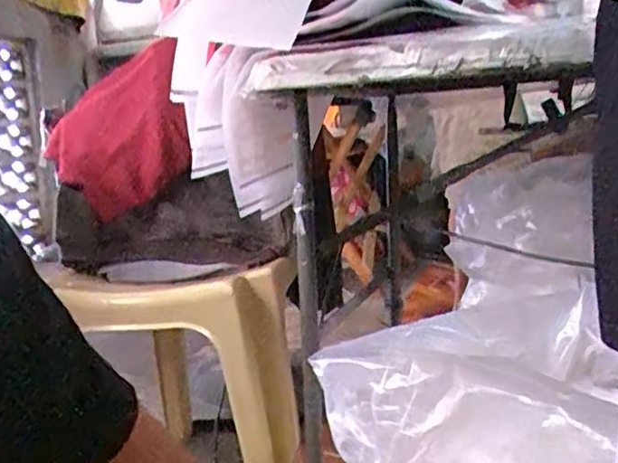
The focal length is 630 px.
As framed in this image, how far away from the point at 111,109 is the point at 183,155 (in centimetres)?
17.7

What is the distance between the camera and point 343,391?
0.720 m

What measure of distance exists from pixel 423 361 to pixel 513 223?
539 millimetres

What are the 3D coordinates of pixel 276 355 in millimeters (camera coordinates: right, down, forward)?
(-51, 195, 984)

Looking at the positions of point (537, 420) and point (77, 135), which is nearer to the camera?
point (537, 420)

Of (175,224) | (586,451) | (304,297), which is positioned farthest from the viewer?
(175,224)

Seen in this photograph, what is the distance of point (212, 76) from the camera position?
894 millimetres

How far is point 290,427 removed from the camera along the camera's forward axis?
1.001 m

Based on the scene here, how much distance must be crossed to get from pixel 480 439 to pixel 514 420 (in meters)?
0.050

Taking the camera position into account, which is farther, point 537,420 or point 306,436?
point 306,436

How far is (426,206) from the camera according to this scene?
2580 mm

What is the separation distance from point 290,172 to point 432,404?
39.9 cm

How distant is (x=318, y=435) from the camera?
3.482 ft

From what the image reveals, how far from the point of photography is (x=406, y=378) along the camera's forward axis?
677mm

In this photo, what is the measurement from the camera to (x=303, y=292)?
3.079 feet

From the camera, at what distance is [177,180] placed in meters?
1.245

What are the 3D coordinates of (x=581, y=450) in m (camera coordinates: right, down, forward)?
(0.244, 0.196, 0.563)

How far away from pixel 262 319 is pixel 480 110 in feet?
3.130

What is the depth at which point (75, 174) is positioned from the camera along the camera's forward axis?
3.967ft

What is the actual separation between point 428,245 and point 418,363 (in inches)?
78.48

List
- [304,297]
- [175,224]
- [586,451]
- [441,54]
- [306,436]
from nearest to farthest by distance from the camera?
[586,451] < [441,54] < [304,297] < [306,436] < [175,224]

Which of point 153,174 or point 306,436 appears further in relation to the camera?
point 153,174

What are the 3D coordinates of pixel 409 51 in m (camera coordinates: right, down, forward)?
(0.116, -0.208, 0.726)
